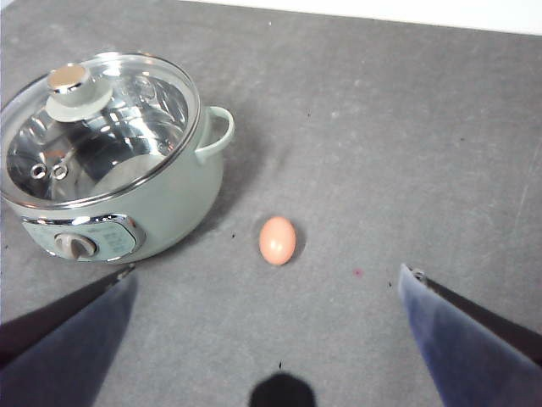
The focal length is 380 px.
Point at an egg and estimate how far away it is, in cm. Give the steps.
Position in the image: (277, 233)
Edge pixels: (277, 216), (277, 264)
Size in pixels = 264 - 216 = 48 px
Physical size: about 5.7 cm
Depth = focal length * physical size / size in pixels = 380 * 5.7 / 48 = 45.1 cm
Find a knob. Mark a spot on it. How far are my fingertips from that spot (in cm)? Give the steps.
Where the fingertips would meet: pixel (277, 276), depth: about 13.4 cm
Knob: pixel (76, 246), depth: about 38.7 cm
Forward = object depth - fingertip depth = 38.7 - 13.4 = 25.3 cm
Right of the fingertips: about -20.3 cm
Down from the fingertips: about 1.8 cm
Distance = sqrt(forward^2 + right^2 + down^2) = sqrt(25.3^2 + (-20.3)^2 + 1.8^2) = 32.5 cm
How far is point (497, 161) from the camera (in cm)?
50.8
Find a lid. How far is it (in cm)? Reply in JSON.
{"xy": [89, 131], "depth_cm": 48.8}
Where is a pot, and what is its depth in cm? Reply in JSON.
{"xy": [113, 167], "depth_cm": 52.8}
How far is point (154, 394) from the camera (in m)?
0.384
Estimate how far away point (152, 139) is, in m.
0.523
